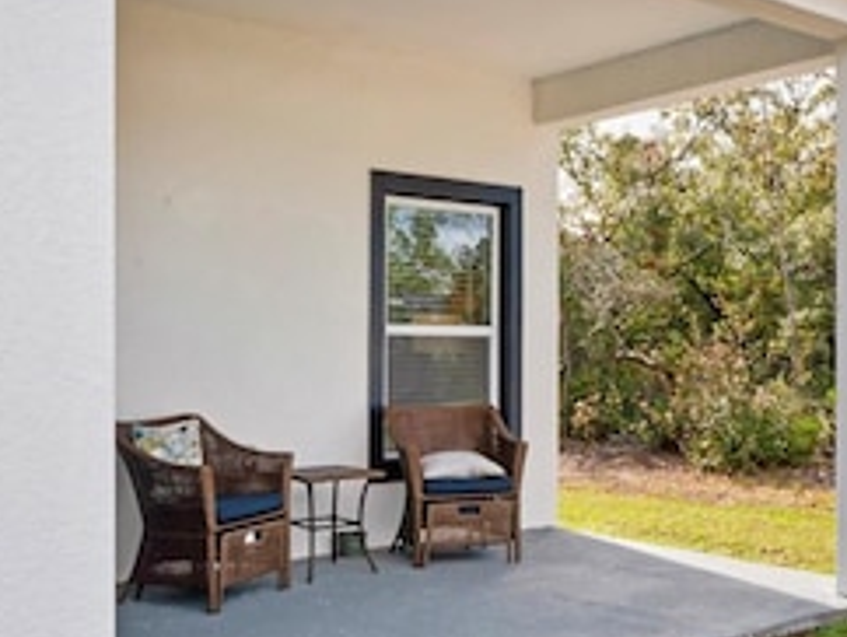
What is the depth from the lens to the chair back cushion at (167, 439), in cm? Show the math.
Edge pixels: (134, 440), (200, 440)
Physical size parallel to the image plane: about 33.0 cm
Apparent size = 200 - 134 = 66 px
Focal length: about 1060 px
Depth = focal length * physical size / apparent size = 1060 * 33.0 / 66 = 530.0 cm
